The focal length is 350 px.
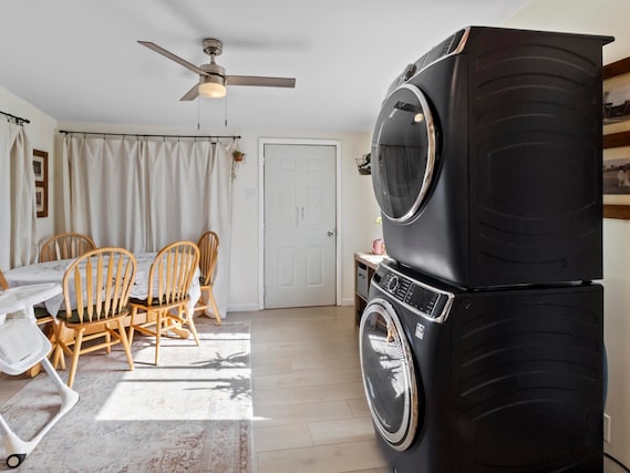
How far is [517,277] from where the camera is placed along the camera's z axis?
1.16 meters

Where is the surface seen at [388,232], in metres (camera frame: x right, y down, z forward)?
(0.33, -0.02, 1.59)

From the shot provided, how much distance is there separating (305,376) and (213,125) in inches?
113

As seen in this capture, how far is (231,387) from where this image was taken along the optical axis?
2350 millimetres

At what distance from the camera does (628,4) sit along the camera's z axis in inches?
52.8

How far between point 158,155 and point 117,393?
2.56 metres

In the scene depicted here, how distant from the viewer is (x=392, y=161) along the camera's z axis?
4.69 ft

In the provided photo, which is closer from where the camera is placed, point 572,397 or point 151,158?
point 572,397

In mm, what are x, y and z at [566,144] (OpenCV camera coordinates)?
(819, -300, 1178)

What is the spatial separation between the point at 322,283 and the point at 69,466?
307 cm

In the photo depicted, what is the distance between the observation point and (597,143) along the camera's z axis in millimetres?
1213

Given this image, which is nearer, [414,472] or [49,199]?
[414,472]

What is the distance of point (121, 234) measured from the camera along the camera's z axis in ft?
12.5

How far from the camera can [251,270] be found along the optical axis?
13.7 ft

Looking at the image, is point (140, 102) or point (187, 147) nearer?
point (140, 102)

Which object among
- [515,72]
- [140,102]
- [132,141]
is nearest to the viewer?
[515,72]

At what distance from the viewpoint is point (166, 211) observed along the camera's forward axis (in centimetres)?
390

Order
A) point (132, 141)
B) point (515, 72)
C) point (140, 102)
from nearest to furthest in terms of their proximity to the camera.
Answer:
point (515, 72) < point (140, 102) < point (132, 141)

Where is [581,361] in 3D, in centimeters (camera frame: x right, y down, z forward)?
(90, 42, 122)

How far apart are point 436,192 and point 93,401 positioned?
236 cm

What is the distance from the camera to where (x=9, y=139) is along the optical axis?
2.73 m

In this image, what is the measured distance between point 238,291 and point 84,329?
1.97 metres

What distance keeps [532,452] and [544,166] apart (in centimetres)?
95
